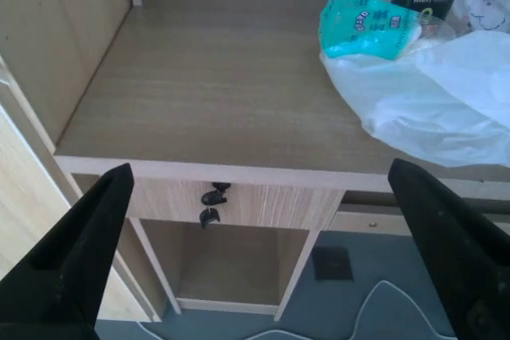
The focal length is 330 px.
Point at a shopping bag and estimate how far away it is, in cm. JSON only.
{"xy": [470, 100], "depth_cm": 26.7}
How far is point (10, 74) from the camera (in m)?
0.270
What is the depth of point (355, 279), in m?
0.958
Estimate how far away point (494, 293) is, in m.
0.076
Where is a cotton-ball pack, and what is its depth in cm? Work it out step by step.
Location: (364, 29)
Edges: (319, 27), (414, 31)
Span in pixels = sqrt((414 - 319)**2 + (31 - 27)**2) = 95 px
Real span ~ 9.9 cm
Depth = focal length * real span / span in pixels = 330 * 9.9 / 95 = 34.4 cm
